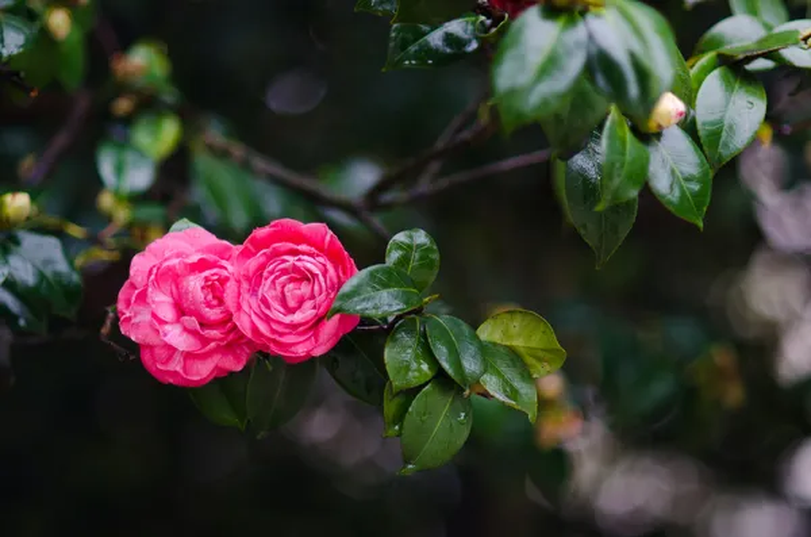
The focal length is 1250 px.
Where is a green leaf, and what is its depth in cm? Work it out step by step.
Location: (588, 200)
Opposite edges: (579, 153), (611, 254)
Apparent size = √((611 − 579)² + (254 − 153)²) = 106 px
Actual size ≈ 6.3 cm
Depth = focal length × actual size ÷ apparent size = 1250 × 6.3 ÷ 106 = 74.3 cm
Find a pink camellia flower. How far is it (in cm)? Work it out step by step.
Location: (184, 309)
Opposite edges: (172, 233), (196, 386)
Apparent size = √((196 − 172)² + (386 − 233)²) = 155 px
Actual size ≈ 9.2 cm
Depth = focal length × actual size ÷ apparent size = 1250 × 9.2 ÷ 155 = 74.2 cm
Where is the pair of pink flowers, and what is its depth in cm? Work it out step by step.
Location: (234, 300)
Opposite edges: (120, 322), (356, 271)
Apparent size = √((356 − 120)² + (322 − 271)²) = 241 px
Actual size ≈ 14.2 cm
Depth = focal length × actual size ÷ apparent size = 1250 × 14.2 ÷ 241 = 73.7 cm
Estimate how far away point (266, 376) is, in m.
0.816
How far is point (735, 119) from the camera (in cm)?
74.5
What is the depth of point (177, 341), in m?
0.736
